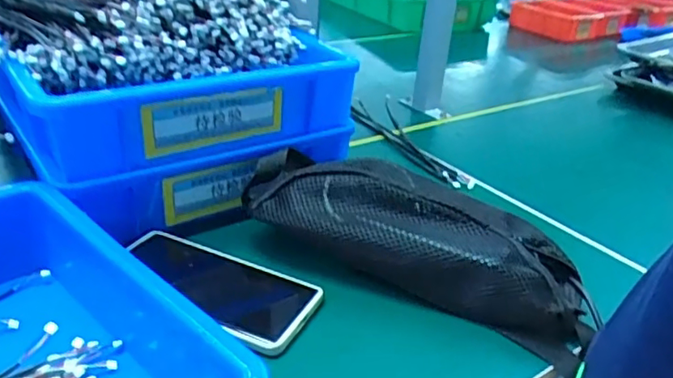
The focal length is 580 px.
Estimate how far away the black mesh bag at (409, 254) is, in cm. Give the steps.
Edge pixels: (258, 161), (593, 334)
Actual size ≈ 32.4 cm
Apparent size = √((593 - 258)² + (334 - 161)²) = 377 px
Distance from the camera = focal length · actual size / apparent size = 580 · 32.4 / 377 = 49.8 cm
